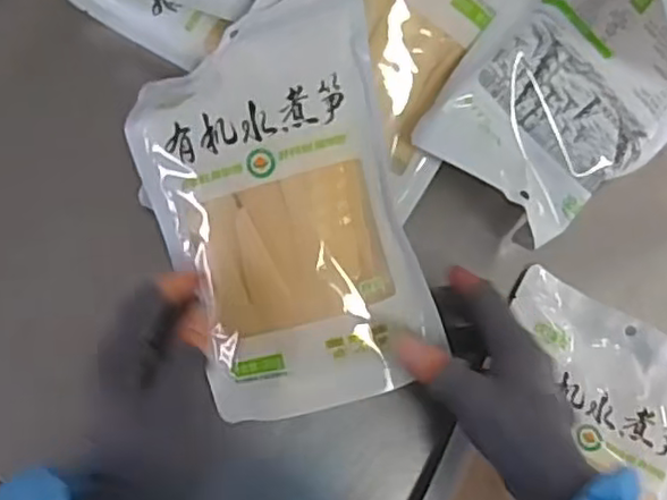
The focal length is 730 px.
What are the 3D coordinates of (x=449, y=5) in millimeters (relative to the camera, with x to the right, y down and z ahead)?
(72, -152, 459)

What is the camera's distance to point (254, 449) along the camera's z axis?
19.28 inches

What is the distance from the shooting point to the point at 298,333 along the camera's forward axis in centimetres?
45.1

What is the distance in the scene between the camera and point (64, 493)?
13.82 inches

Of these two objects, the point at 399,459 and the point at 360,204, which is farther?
the point at 399,459

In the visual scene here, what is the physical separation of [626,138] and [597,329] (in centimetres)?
13.5

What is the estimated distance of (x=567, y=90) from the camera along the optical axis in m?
0.467

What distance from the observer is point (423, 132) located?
45.6 centimetres

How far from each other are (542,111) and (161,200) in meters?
0.251

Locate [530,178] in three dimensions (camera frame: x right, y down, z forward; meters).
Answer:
(0.127, -0.046, 0.474)

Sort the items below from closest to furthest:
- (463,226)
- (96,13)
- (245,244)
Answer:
1. (245,244)
2. (96,13)
3. (463,226)

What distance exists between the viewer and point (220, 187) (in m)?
0.448

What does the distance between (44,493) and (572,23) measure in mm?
410

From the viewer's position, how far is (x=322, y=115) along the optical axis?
44.1 cm

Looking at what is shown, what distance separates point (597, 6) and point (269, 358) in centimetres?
30.8

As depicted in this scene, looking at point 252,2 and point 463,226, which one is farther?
point 463,226

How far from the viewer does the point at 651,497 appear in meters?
0.467

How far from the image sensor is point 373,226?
0.459 metres

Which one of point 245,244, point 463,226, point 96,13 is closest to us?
point 245,244

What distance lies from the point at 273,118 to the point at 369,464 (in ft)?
0.799

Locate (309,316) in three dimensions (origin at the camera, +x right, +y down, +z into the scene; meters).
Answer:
(-0.015, 0.042, 0.451)

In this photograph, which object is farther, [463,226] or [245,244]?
[463,226]

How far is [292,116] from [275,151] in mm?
23
